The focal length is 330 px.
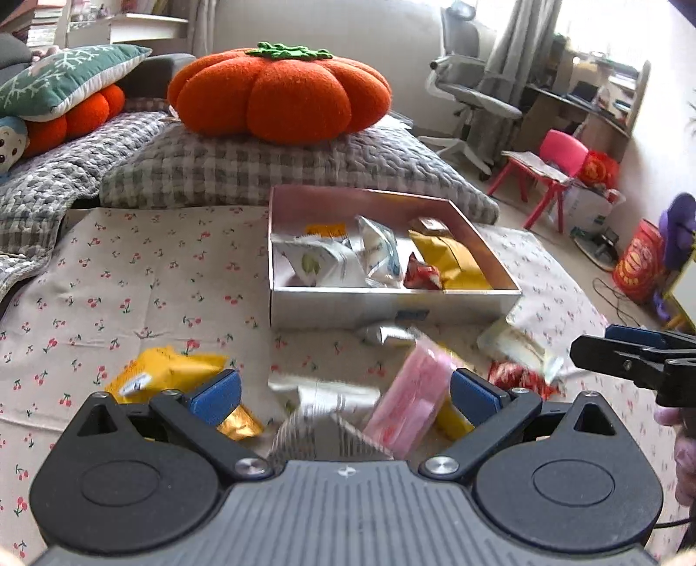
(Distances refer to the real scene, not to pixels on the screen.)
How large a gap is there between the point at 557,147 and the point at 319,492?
6.256ft

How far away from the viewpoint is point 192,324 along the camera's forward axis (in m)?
0.266

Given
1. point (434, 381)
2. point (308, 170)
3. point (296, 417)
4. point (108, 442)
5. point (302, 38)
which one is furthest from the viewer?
point (302, 38)

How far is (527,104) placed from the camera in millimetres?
1733

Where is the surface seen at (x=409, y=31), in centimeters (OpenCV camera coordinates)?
(44.1, -181.3, 163.1)

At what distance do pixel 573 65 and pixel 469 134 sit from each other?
3.909ft

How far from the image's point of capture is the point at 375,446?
6.93 inches

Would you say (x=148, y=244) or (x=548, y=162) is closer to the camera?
(x=148, y=244)

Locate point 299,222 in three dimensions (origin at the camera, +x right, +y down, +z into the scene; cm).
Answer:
(-5.7, -9.4, 40.1)

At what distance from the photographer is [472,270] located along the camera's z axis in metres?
0.322

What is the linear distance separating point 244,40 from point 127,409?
229.5 cm

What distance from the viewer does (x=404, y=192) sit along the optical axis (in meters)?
0.469

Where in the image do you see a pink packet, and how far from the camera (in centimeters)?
[409, 392], 20.8 centimeters

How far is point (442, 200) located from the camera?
437 millimetres

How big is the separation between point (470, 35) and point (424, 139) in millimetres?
858

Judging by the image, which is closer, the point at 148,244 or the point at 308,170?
the point at 148,244

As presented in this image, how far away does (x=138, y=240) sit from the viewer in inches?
13.16

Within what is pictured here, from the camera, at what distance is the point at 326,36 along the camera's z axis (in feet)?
5.308

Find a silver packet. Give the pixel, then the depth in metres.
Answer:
(322, 400), 0.182 metres
